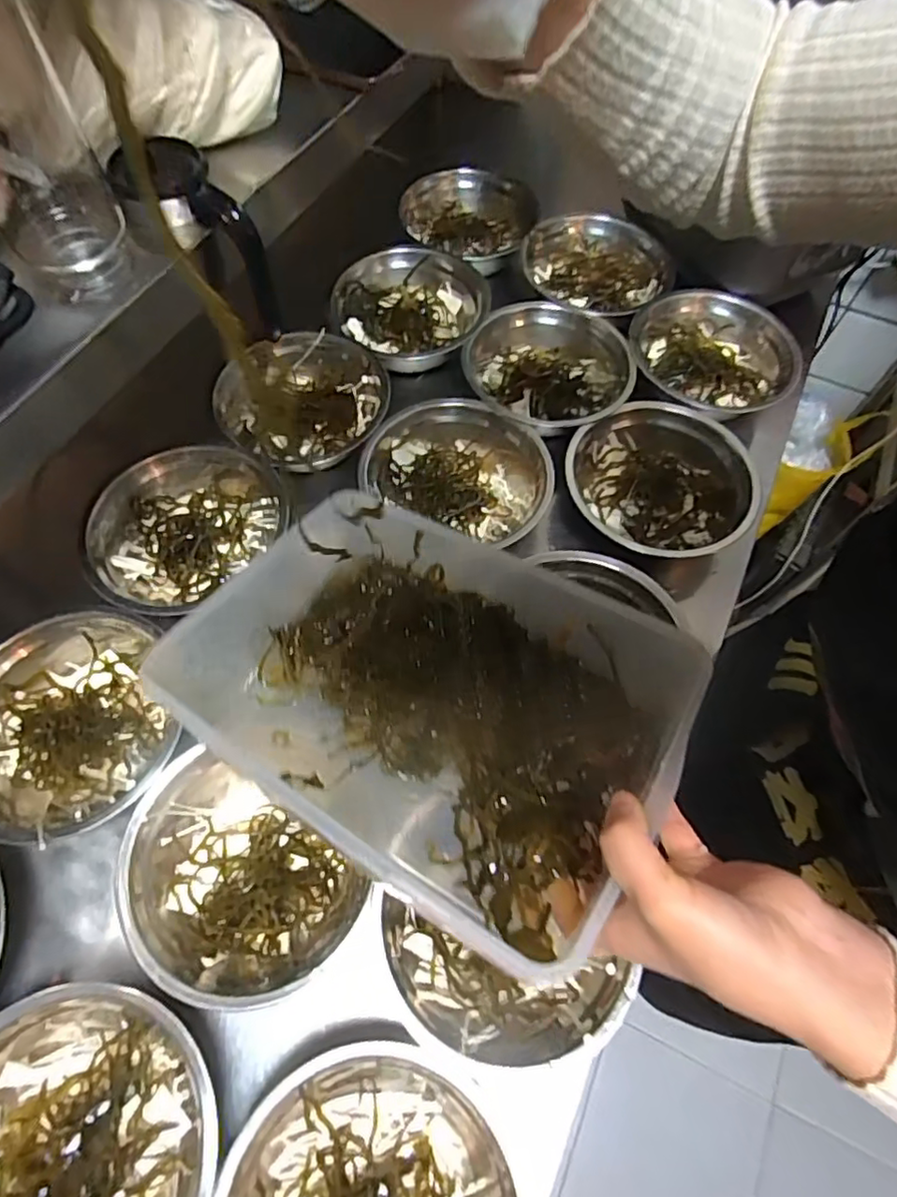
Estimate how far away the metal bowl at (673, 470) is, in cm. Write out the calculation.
Endpoints: (564, 480), (758, 480)
Real size: about 20.4 cm
Size in pixels = 758 - 564 = 194 px
Focal length: about 610 px
Depth = focal length * real size / size in pixels = 610 * 20.4 / 194 = 64.1 cm
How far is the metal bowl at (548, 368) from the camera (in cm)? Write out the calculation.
Endpoints: (461, 368), (636, 368)
Real size: about 20.3 cm
Size in pixels = 636 - 461 = 175 px
Depth = focal length * real size / size in pixels = 610 * 20.3 / 175 = 70.8 cm
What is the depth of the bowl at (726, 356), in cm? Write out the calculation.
Endpoints: (632, 354), (802, 354)
Real size: about 20.1 cm
Size in pixels = 802 - 632 = 170 px
Depth = focal length * real size / size in pixels = 610 * 20.1 / 170 = 72.1 cm
